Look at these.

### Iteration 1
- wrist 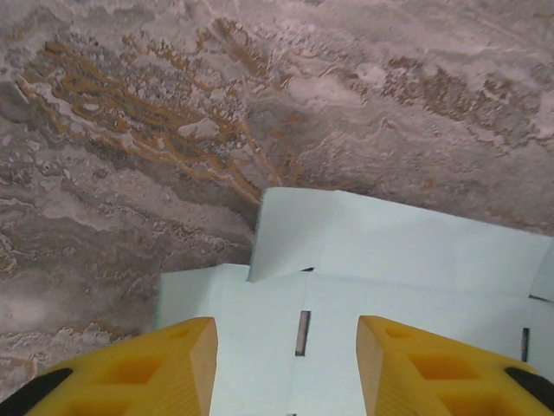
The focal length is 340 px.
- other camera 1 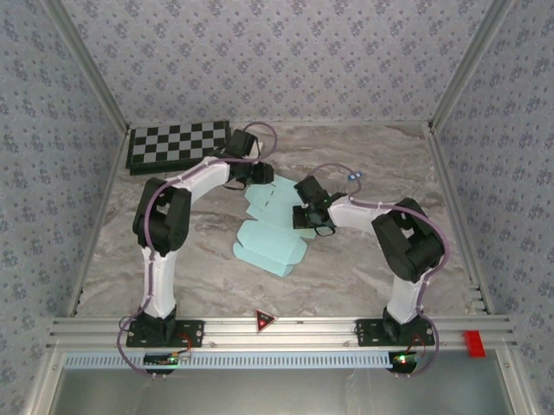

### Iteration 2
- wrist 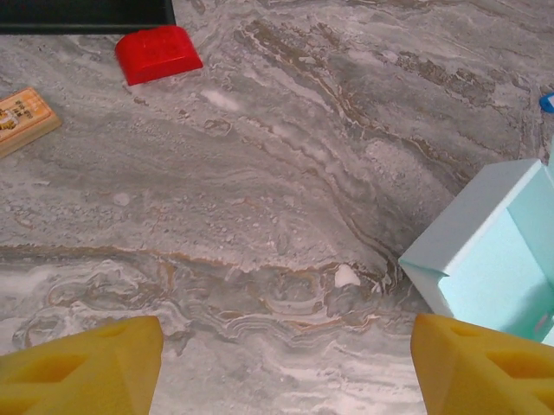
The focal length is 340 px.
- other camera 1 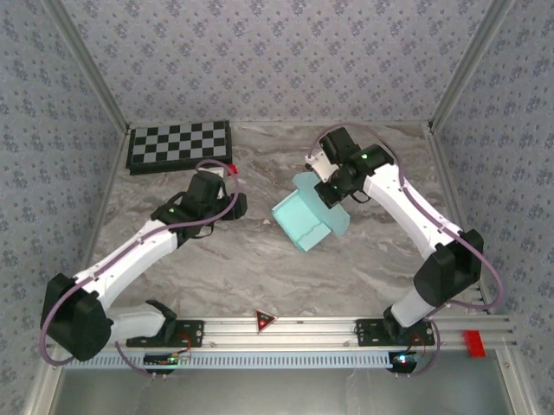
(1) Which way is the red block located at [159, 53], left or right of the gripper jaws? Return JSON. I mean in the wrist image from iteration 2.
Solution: {"estimate": "left"}

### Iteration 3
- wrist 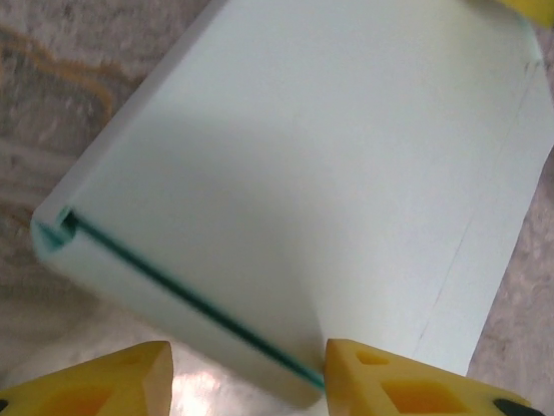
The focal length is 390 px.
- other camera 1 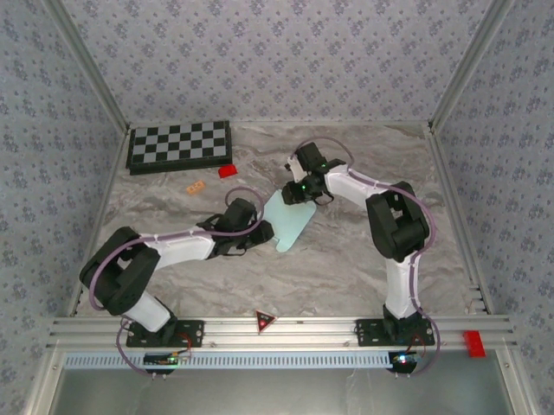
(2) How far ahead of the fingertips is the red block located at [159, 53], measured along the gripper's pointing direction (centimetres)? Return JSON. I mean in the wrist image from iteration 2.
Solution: {"estimate_cm": 22.3}
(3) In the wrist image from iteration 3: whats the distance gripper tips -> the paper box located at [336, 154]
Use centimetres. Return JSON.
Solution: {"estimate_cm": 5.4}
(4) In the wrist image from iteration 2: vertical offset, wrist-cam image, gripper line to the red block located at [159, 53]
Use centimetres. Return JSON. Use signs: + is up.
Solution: {"up_cm": 6.7}
